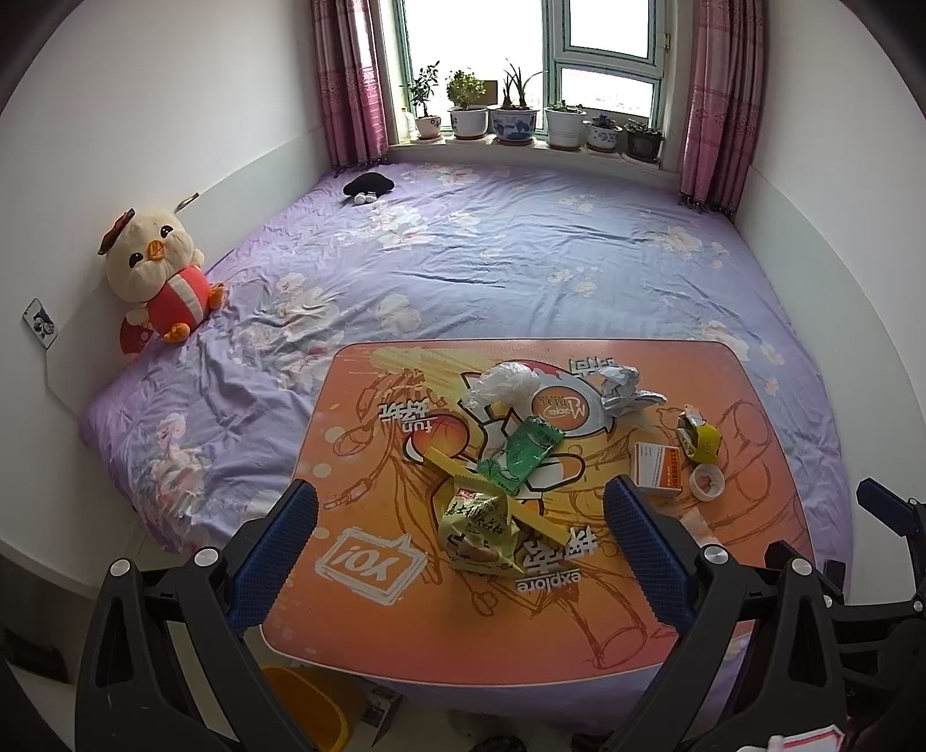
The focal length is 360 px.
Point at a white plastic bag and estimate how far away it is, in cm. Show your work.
Location: (501, 382)
Endpoints: (461, 401), (537, 374)
Size in the image = sqrt((537 - 461)^2 + (401 - 374)^2) = 81 px
Actual size ≈ 8.4 cm
Distance = focal length * actual size / size in the image = 360 * 8.4 / 81 = 37.3 cm
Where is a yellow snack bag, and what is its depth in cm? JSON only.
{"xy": [478, 533], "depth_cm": 25.9}
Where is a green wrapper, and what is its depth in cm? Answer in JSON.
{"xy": [521, 457], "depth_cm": 32.9}
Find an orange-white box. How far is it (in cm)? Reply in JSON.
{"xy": [657, 466], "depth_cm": 29.8}
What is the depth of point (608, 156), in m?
1.352
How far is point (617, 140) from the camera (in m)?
1.314
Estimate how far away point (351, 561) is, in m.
0.277
